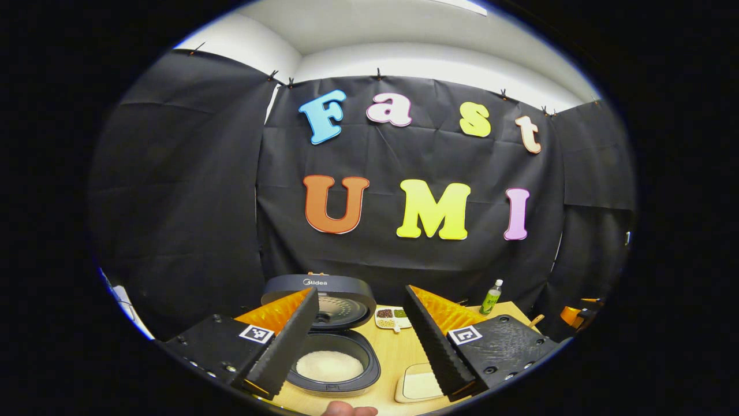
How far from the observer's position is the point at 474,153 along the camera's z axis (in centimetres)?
73.6

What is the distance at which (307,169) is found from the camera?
2.768ft

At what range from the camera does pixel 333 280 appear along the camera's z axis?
0.872ft

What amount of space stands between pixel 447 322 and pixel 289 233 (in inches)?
34.59

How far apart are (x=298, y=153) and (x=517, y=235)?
117.6 cm

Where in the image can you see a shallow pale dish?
(418, 386)

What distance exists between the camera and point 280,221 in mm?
837

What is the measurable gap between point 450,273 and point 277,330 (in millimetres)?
865

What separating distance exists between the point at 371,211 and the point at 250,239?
0.62m

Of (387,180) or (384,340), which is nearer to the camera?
(384,340)

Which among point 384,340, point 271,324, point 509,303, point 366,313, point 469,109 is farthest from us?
point 469,109

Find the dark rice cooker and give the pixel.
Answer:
(333, 370)

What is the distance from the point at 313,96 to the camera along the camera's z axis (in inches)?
32.04

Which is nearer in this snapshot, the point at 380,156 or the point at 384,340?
the point at 384,340

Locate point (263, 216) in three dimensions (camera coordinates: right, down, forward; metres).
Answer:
(-0.540, 0.040, 0.838)

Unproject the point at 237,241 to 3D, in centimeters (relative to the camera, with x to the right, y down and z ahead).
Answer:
(-61.4, 16.6, 69.3)

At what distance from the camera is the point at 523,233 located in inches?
25.79

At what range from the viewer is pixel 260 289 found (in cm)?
78.2

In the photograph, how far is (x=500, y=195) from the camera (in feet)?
2.35
